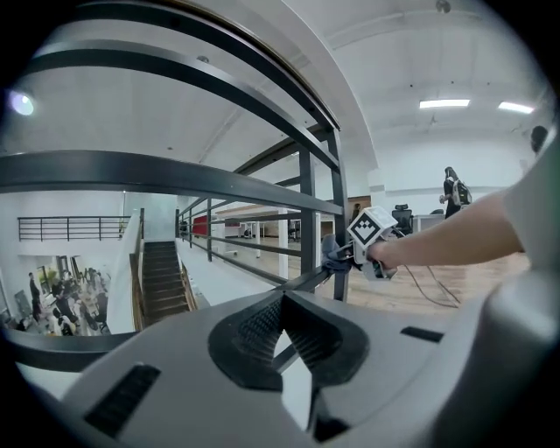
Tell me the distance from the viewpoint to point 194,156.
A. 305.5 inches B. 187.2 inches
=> B. 187.2 inches
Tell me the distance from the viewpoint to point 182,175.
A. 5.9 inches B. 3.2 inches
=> A. 5.9 inches
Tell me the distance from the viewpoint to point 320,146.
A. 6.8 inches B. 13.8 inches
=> B. 13.8 inches
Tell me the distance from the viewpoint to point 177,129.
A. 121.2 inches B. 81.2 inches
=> A. 121.2 inches
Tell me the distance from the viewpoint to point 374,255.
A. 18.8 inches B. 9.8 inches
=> B. 9.8 inches
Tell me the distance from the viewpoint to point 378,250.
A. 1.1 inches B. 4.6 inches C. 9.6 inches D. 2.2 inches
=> C. 9.6 inches
